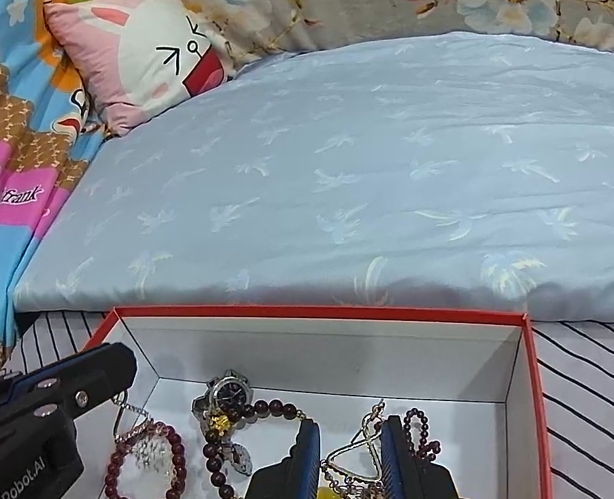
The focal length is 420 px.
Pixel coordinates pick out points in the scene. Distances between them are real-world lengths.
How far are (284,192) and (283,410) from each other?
8.01 inches

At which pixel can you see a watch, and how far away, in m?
[230,396], 0.221 m

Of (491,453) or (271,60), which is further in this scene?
(271,60)

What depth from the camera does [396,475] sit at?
8.5 cm

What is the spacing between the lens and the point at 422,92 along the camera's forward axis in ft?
1.871

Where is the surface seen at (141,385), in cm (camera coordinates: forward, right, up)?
(24.9, -10.9, -8.3)

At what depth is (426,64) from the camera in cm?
70.0

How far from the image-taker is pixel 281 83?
76.8 cm

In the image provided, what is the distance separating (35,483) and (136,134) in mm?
731

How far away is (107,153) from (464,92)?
1.885ft

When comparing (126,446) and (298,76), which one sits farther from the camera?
(298,76)

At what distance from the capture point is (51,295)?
33.8 centimetres

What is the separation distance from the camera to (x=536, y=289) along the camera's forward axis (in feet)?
0.715

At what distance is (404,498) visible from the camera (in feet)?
0.248

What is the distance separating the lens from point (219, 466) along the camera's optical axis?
187mm

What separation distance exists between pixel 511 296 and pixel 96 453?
26.0cm

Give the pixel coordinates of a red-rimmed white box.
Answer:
(513, 362)

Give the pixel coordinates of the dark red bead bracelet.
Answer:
(145, 471)

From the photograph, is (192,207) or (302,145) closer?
(192,207)

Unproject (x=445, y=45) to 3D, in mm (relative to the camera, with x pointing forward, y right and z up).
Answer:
(771, 267, 436)
